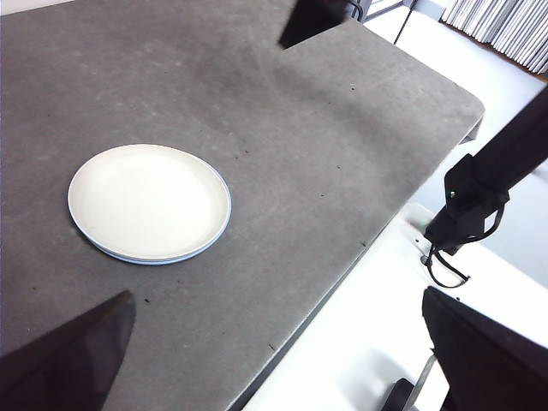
[INFO] the white plate width across (millimetres): 208
[INFO] depth reading for the white plate (millimetres): 542
